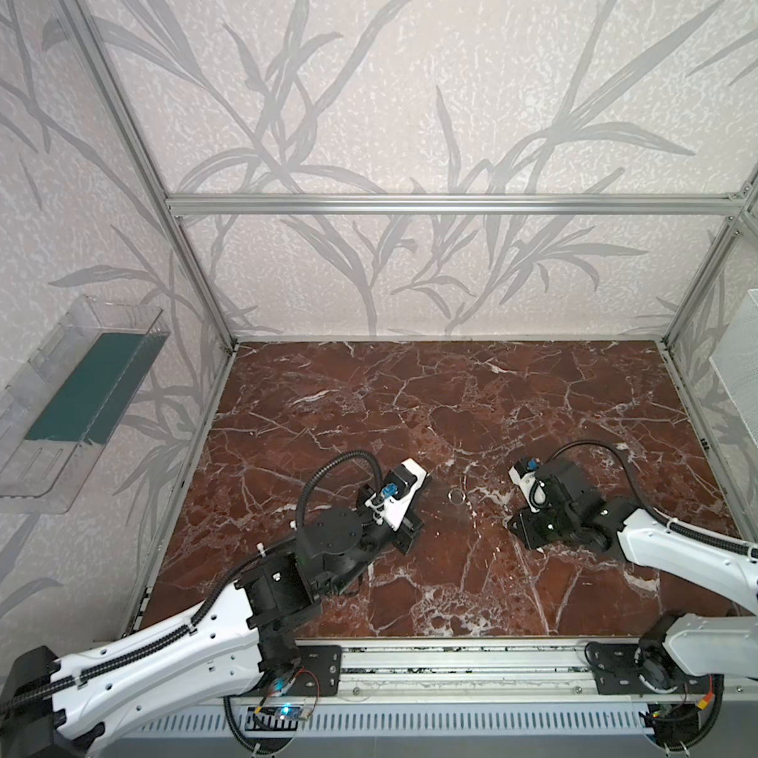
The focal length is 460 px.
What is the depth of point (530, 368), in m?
1.183
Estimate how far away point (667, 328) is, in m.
1.256
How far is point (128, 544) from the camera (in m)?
0.877
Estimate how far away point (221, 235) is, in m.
1.036
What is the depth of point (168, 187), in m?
0.940
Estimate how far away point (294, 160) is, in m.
0.911
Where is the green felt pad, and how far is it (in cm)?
(100, 389), 65.5 cm
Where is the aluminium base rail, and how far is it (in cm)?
(375, 673), 76.7 cm
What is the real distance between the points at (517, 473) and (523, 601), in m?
0.229
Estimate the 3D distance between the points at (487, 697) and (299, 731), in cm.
29.4
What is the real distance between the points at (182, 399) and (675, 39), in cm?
119.0
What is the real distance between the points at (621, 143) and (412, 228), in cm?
44.6
